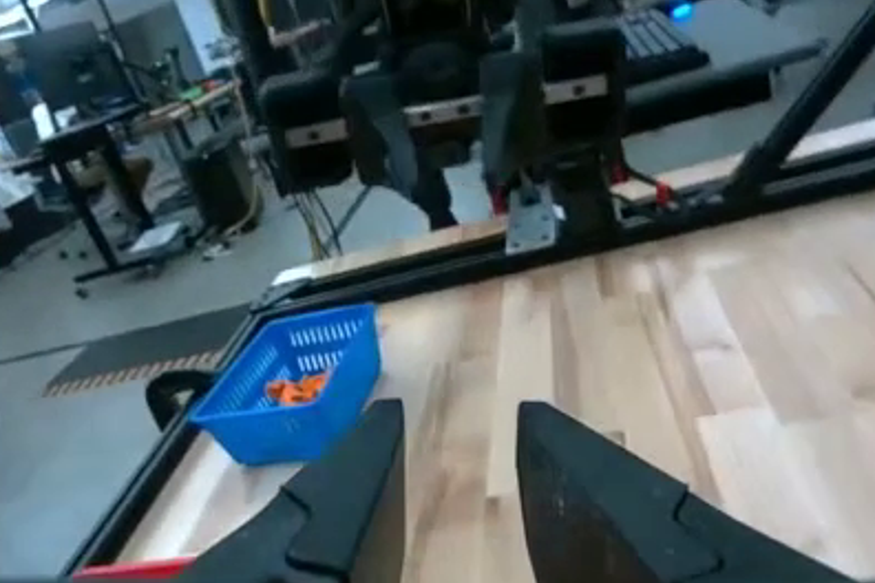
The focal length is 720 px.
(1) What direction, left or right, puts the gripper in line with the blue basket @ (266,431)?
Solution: Left.
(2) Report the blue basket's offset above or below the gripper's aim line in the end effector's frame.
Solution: Down: 21.1 cm.
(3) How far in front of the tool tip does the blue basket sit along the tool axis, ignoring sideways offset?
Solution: About 36.7 cm.
